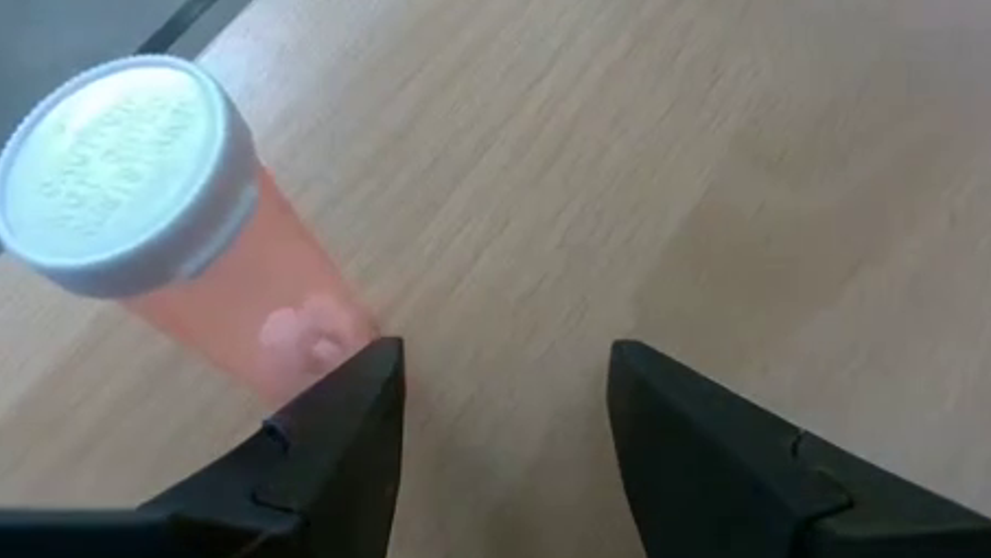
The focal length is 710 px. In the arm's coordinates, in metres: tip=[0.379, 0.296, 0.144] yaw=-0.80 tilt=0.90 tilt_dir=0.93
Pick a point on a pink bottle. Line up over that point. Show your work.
Pink bottle: at (178, 233)
Going straight down, the gripper lands at: (524, 384)
Gap right in the picture ≈ -0.025 m
Gap up in the picture ≈ -0.005 m, after correcting for the viewing angle (in raw pixels, the point is above the landing spot)
Picture right, in the arm's axes = (cos(yaw), sin(yaw)) = (cos(-0.80), sin(-0.80)) = (0.697, -0.717)
Picture up, in the arm's axes = (-sin(yaw), cos(yaw)) = (0.717, 0.697)
Move = gap right × picture right + gap up × picture up = -0.025 × (0.697, -0.717) + (-0.005) × (0.717, 0.697) = (-0.021, 0.014) m
Target = tip + move = (0.379, 0.296) + (-0.021, 0.014) = (0.358, 0.310) m
Distance to move = √((-0.021)² + 0.014²) = 0.025 m
Lined up before the move (within 0.02 m)? 0.025 ≥ 0.02, so no
